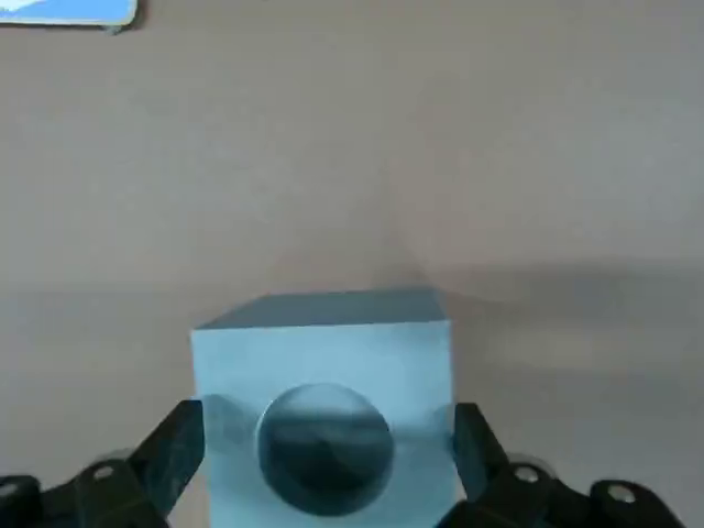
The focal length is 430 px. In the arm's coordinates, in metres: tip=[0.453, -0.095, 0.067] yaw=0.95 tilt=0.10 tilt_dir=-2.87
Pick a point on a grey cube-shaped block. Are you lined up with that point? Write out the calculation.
Grey cube-shaped block: pixel (330, 440)
Where the gripper would land: (331, 407)
Gap right in the image ≈ 0.000 m
Gap up in the image ≈ -0.014 m
Image right, in the arm's axes = (cos(yaw), sin(yaw)) = (cos(0.95), sin(0.95)) = (0.582, 0.813)
Image up, in the arm's axes = (-sin(yaw), cos(yaw)) = (-0.813, 0.582)
Move = gap right × image right + gap up × image up = 0.000 × (0.582, 0.813) + (-0.014) × (-0.813, 0.582) = (0.011, -0.008) m
New position = tip + move = (0.453, -0.095) + (0.011, -0.008) = (0.464, -0.103) m
Distance to move = √(0.011² + (-0.008)²) = 0.014 m
Lined up (within 0.02 m)? 0.014 < 0.02, so yes
